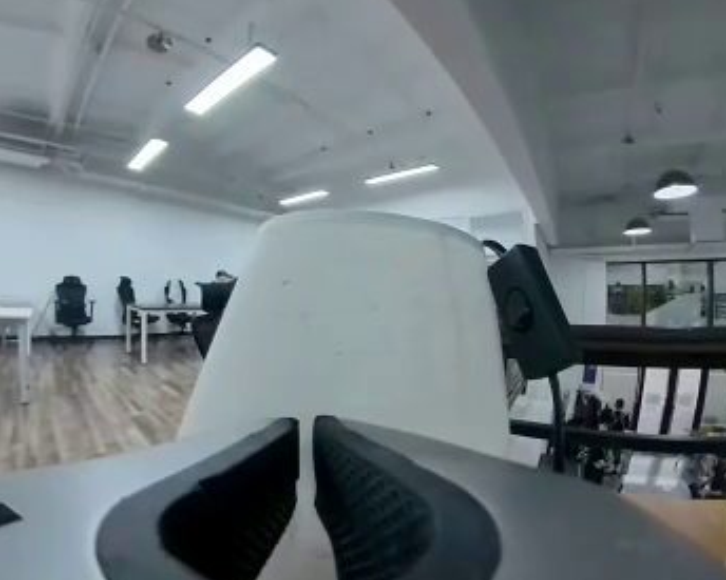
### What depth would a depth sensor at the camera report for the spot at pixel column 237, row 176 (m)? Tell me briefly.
Looks like 6.4 m.

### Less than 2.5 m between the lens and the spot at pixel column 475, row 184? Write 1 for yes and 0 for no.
0

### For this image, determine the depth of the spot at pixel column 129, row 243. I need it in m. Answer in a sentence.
It's 5.1 m away.

